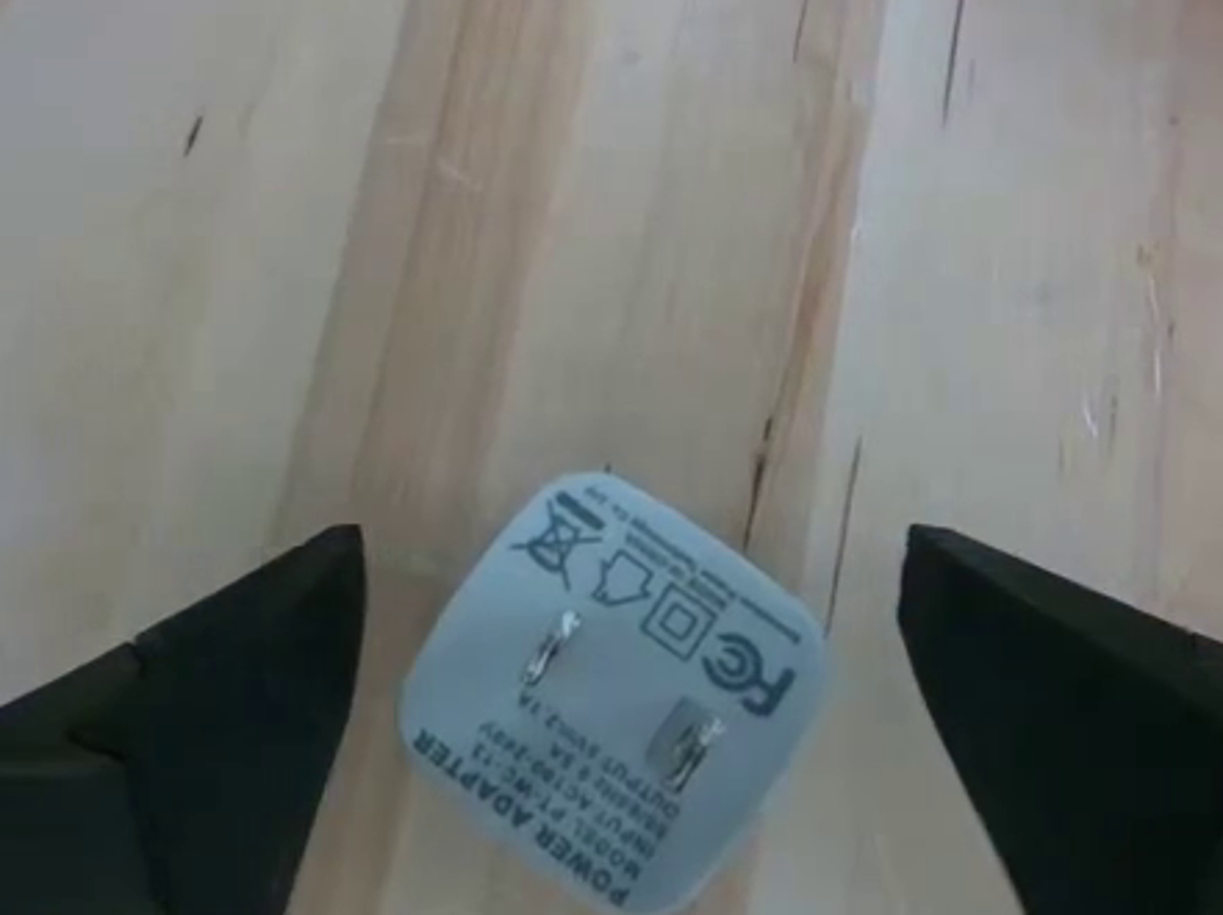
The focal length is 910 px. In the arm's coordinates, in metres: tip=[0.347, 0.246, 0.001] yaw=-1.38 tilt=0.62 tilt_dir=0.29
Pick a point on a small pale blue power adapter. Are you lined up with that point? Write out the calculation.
Small pale blue power adapter: at (614, 697)
Going straight down, the gripper lands at: (653, 572)
Offset right in the image ≈ -0.004 m
Offset up in the image ≈ -0.014 m
Image right, in the arm's axes = (cos(yaw), sin(yaw)) = (cos(-1.38), sin(-1.38)) = (0.190, -0.982)
Image up, in the arm's axes = (-sin(yaw), cos(yaw)) = (0.982, 0.190)
Move = offset right × image right + offset up × image up = -0.004 × (0.190, -0.982) + (-0.014) × (0.982, 0.190) = (-0.015, 0.001) m
Goal = tip + move = (0.347, 0.246) + (-0.015, 0.001) = (0.332, 0.247) m
Length of the move = √((-0.015)² + 0.001²) = 0.015 m
Lined up (within 0.02 m)? 0.015 < 0.02, so yes
